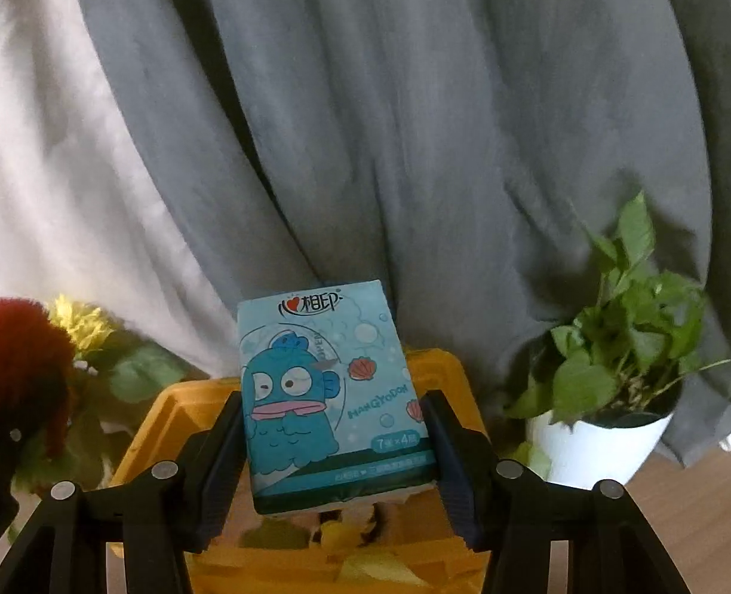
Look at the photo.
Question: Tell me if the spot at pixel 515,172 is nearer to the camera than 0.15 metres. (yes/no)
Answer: No.

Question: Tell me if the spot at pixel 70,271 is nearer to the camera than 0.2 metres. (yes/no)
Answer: No.

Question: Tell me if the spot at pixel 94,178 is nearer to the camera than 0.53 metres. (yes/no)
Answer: Yes.

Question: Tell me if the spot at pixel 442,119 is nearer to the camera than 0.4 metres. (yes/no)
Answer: Yes.

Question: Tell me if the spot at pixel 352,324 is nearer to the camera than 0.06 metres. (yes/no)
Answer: No.

